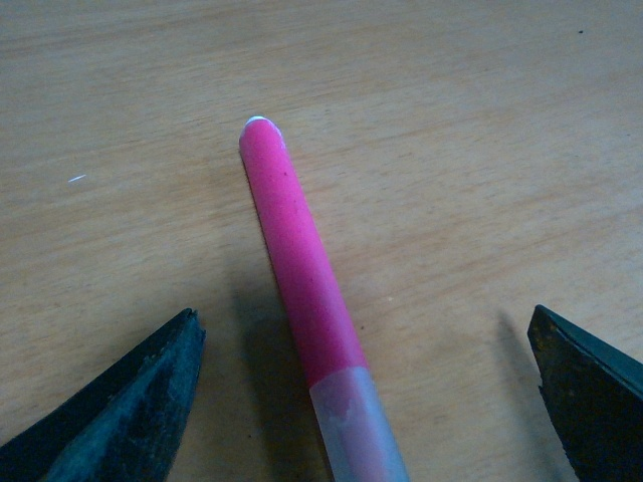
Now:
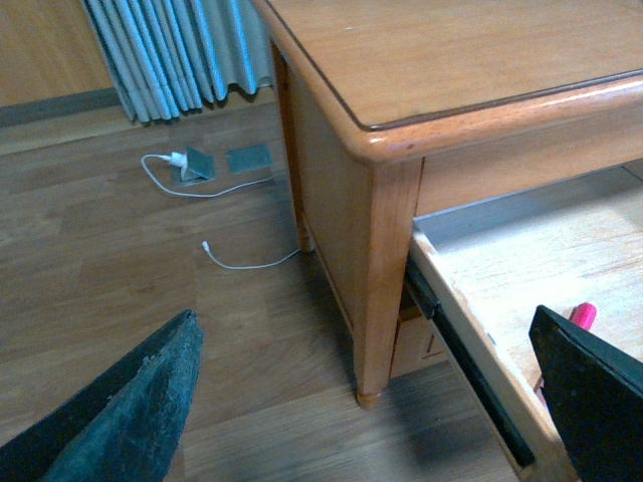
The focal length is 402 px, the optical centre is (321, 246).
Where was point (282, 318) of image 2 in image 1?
hidden
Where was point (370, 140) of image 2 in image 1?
out of view
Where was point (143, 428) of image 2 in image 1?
on the gripper
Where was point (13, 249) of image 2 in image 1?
out of view
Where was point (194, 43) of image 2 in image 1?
out of view
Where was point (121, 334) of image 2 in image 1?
out of view
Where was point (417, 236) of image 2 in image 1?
out of view
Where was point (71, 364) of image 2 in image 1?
out of view
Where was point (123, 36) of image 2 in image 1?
out of view
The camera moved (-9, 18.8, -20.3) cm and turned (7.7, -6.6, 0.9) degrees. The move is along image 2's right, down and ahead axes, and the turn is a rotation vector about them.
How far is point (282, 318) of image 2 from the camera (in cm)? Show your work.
In image 1: hidden, so can't triangulate
Depth ≈ 77.2 cm
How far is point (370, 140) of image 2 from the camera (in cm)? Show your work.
In image 1: out of view, so can't triangulate
Depth ≈ 24.3 cm
